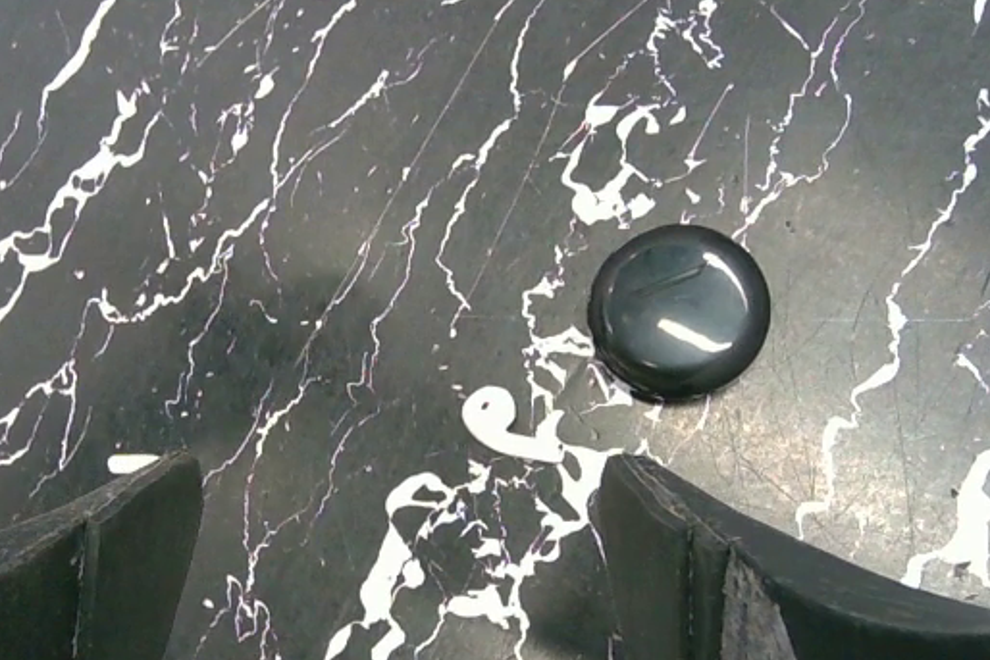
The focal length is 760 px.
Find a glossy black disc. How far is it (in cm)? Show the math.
Pixel: (680, 314)
Edge pixels: (612, 373), (744, 250)
Size in the image = √((744 - 612)² + (373 - 250)²) = 180 px
True size ≈ 4.9 cm
Distance = focal length × true size / size in the image = 760 × 4.9 / 180 = 20.7 cm
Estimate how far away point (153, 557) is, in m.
0.121
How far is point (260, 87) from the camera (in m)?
0.280
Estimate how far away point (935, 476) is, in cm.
19.8
